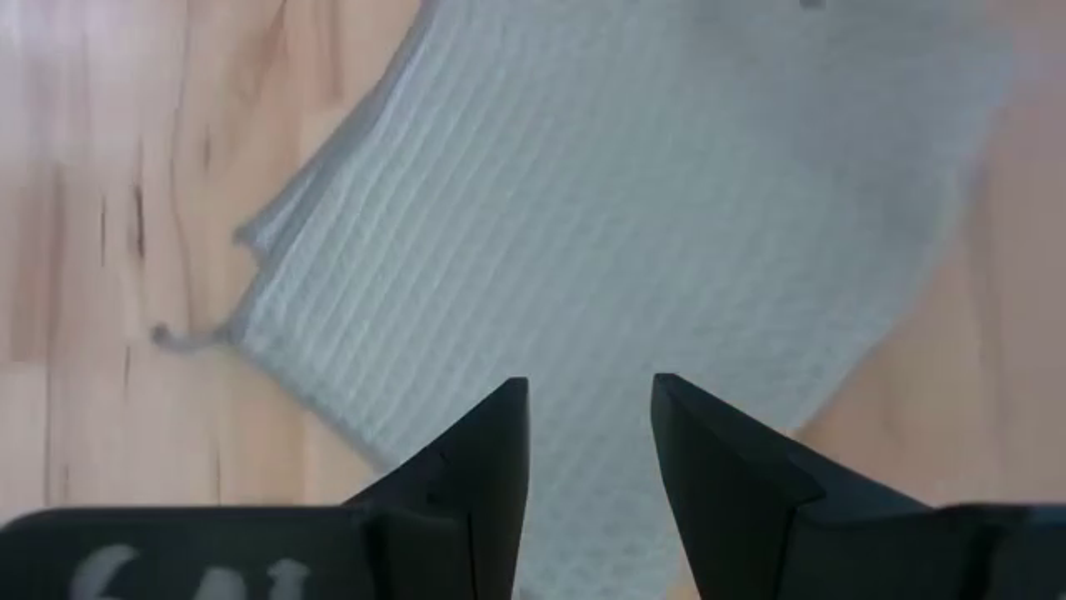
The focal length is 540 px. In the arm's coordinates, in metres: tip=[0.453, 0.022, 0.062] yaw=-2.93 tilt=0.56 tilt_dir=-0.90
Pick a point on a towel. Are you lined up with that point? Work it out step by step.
Towel: pixel (667, 184)
Where the gripper would land: (624, 394)
Offset right in the image ≈ 0.016 m
Offset up in the image ≈ 0.065 m
Image right, in the arm's axes = (cos(yaw), sin(yaw)) = (cos(-2.93), sin(-2.93)) = (-0.978, -0.210)
Image up, in the arm's axes = (-sin(yaw), cos(yaw)) = (0.210, -0.978)
Move = offset right · image right + offset up · image up = 0.016 · (-0.978, -0.210) + 0.065 · (0.210, -0.978) = (-0.002, -0.067) m
New position = tip + move = (0.453, 0.022) + (-0.002, -0.067) = (0.451, -0.045) m
Distance to move = √((-0.002)² + (-0.067)²) = 0.067 m
Lined up (within 0.02 m)? 0.067 ≥ 0.02, so no
